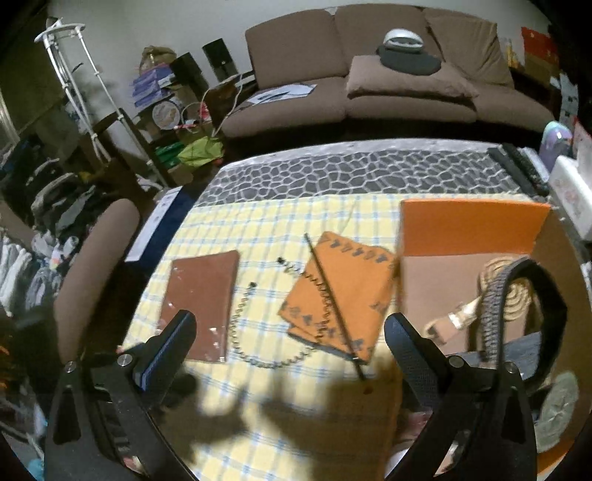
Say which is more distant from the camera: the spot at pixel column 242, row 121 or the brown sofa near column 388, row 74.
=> the spot at pixel column 242, row 121
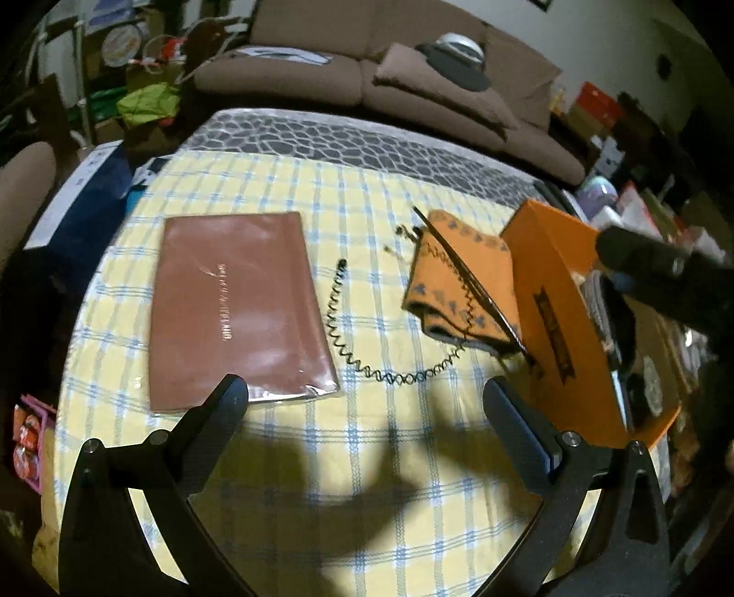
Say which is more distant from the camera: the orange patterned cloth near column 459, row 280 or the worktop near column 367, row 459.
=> the orange patterned cloth
